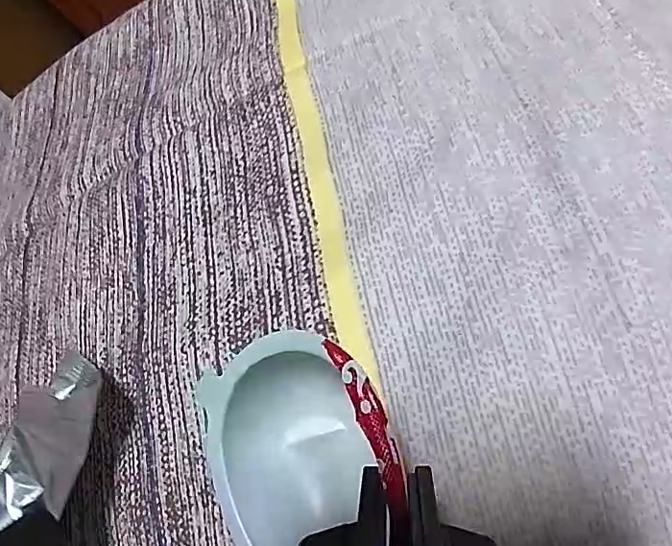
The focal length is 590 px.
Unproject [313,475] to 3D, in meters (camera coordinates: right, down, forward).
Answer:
(-0.006, 0.049, 0.138)

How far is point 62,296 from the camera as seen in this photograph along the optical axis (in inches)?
10.33

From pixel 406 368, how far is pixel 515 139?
0.288ft

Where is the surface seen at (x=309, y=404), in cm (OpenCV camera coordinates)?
(-0.7, 3.1, 13.9)

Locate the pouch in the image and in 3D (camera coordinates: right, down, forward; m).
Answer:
(47,440), at (-0.097, 0.052, 0.174)

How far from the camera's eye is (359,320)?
18.9 cm

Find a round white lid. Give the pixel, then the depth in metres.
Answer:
(287, 460), 0.139 metres

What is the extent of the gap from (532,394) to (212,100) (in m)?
0.20

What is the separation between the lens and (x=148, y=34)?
0.34 meters

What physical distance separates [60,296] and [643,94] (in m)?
0.26

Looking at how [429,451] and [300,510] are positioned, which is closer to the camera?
[300,510]

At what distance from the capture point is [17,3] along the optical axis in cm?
112.0

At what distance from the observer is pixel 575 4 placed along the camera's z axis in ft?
0.69

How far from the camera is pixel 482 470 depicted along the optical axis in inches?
5.98

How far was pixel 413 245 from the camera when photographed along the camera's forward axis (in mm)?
193

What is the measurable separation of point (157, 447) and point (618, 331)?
161mm

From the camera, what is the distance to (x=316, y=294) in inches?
7.85

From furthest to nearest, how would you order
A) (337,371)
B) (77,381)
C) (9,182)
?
(9,182) > (77,381) > (337,371)

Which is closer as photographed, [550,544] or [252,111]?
[550,544]
